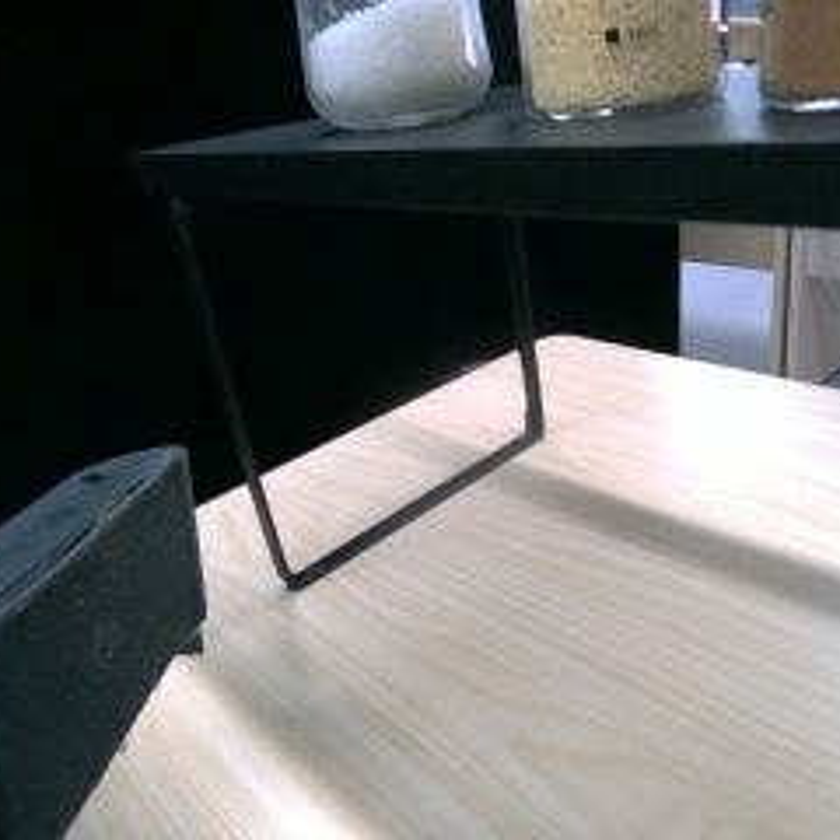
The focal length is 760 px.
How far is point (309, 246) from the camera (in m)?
1.155
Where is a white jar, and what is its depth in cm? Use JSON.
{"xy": [393, 54], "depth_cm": 24.7}
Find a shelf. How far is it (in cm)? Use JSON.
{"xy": [803, 166], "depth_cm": 13.4}
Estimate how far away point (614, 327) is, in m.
1.510
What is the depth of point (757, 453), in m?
0.460
